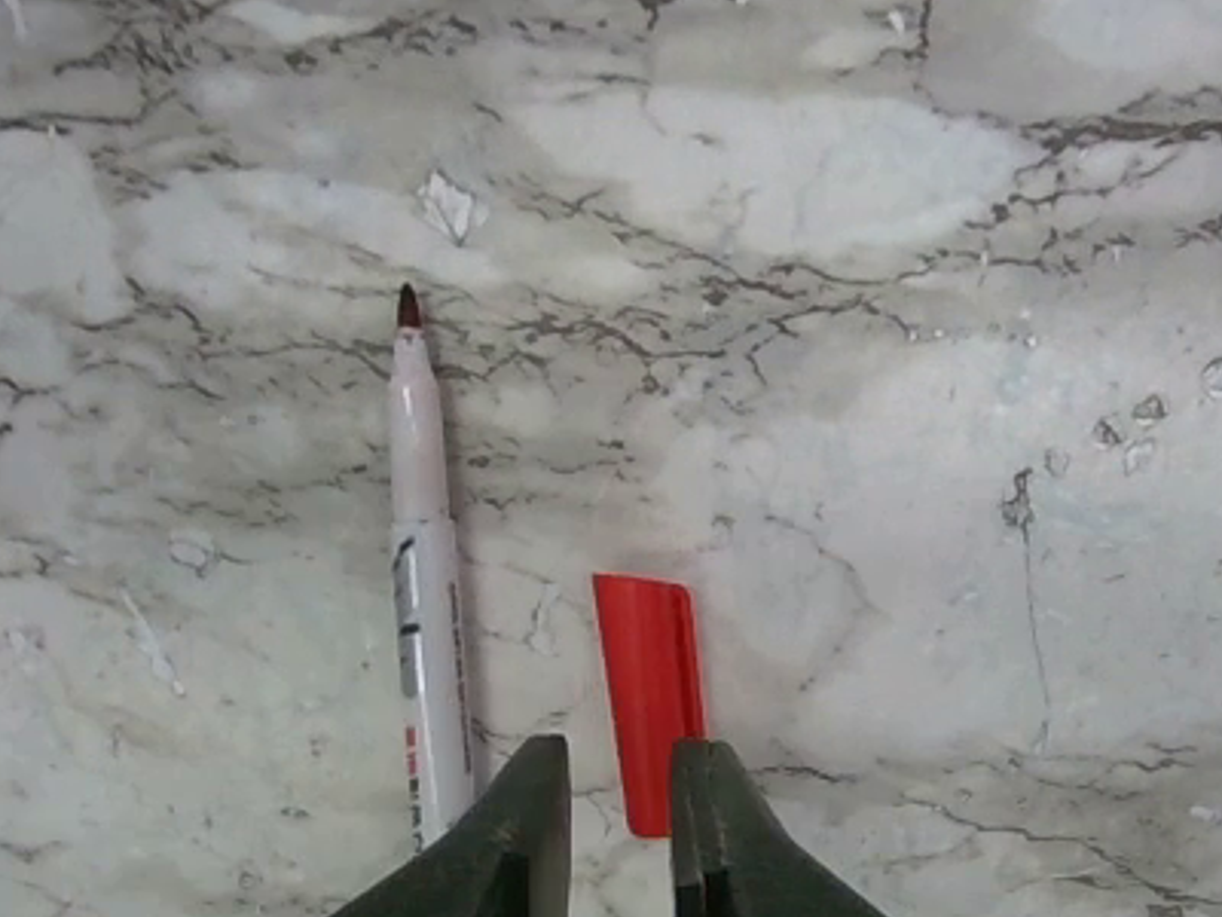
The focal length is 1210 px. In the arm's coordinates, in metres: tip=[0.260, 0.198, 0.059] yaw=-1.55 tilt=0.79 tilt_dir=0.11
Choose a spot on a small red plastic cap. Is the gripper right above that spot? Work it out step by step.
Small red plastic cap: at (649, 637)
Where the gripper would land: (650, 709)
Error right in the picture ≈ 0.000 m
Error up in the picture ≈ 0.011 m
Picture right, in the arm's axes = (cos(yaw), sin(yaw)) = (cos(-1.55), sin(-1.55)) = (0.021, -1.000)
Picture up, in the arm's axes = (-sin(yaw), cos(yaw)) = (1.000, 0.021)
Move = error right · picture right + error up · picture up = 0.000 · (0.021, -1.000) + 0.011 · (1.000, 0.021) = (0.011, 0.000) m
New position = tip + move = (0.260, 0.198) + (0.011, 0.000) = (0.271, 0.198) m
Length of the move = √(0.011² + 0.000²) = 0.011 m
Lined up (within 0.02 m)? 0.011 < 0.02, so yes
